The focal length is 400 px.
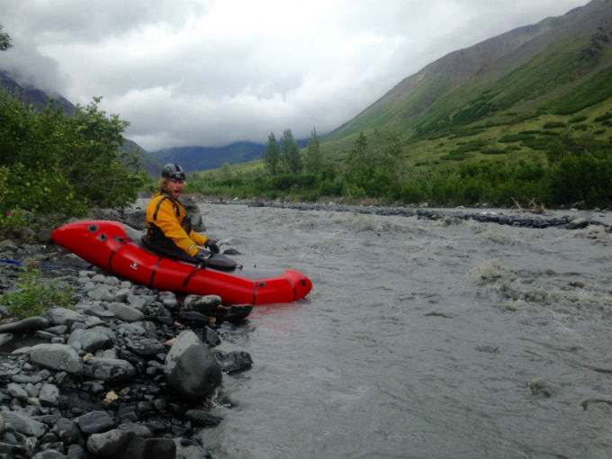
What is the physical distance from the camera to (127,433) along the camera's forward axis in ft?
9.72

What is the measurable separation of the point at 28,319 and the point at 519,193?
25629 mm

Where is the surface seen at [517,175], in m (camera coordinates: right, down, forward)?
(13.93, -3.59, 26.58)

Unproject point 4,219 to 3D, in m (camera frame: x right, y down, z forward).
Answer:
(-6.32, -0.22, 8.45)

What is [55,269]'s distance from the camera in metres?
7.71

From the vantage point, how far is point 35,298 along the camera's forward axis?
4.82 meters

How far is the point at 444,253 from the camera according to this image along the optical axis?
41.3 ft

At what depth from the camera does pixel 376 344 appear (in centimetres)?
600

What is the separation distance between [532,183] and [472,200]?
3.89 m

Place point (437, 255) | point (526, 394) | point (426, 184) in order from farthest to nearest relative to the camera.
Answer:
point (426, 184), point (437, 255), point (526, 394)

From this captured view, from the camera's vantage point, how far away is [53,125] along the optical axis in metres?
11.6

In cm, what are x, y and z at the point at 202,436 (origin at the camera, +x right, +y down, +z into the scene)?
(-94, 187, 365)

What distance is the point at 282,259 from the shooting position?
1251cm

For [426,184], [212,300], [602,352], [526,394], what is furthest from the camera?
[426,184]

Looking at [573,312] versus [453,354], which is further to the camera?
[573,312]

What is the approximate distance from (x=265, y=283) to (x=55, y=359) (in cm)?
454

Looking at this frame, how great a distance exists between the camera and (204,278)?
759 centimetres

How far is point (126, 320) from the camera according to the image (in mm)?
5547

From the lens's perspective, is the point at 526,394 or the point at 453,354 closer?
the point at 526,394

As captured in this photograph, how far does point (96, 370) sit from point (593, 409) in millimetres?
4989

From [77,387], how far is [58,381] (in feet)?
0.61

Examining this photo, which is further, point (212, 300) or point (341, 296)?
point (341, 296)

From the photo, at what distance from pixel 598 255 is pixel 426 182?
20706 mm
